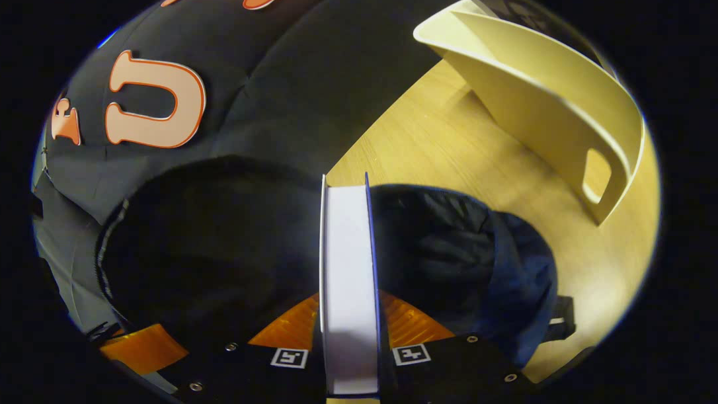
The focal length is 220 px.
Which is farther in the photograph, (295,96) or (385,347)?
(295,96)

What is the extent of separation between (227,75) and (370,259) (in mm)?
401

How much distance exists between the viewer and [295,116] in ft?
1.27

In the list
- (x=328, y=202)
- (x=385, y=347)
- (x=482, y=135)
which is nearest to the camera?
(x=385, y=347)

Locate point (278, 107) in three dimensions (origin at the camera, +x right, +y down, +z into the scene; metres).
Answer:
(-0.154, -0.213, 0.359)

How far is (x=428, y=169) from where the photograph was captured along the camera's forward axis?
34.0 centimetres

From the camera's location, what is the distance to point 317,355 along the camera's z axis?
6.8 cm

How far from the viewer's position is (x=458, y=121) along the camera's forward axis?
1.020 feet

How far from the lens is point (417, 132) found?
378mm

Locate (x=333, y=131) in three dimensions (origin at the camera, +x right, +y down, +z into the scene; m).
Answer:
(-0.055, -0.179, 0.454)

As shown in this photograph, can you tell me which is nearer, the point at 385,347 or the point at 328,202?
the point at 385,347

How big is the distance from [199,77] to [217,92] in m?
0.06

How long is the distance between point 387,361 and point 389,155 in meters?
0.40

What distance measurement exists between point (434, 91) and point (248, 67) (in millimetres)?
360

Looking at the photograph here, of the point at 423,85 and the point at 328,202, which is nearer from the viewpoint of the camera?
the point at 328,202

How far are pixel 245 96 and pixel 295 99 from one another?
10.0 centimetres

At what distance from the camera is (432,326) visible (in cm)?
8.9

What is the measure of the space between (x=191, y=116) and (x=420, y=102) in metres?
0.47

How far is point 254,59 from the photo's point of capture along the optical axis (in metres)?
0.25

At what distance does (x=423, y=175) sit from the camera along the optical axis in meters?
0.34

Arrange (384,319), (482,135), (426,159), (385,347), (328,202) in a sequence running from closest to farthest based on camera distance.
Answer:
(385,347)
(384,319)
(328,202)
(482,135)
(426,159)

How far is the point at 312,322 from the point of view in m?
0.10

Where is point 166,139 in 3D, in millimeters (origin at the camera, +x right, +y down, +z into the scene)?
(-426, -165, 306)
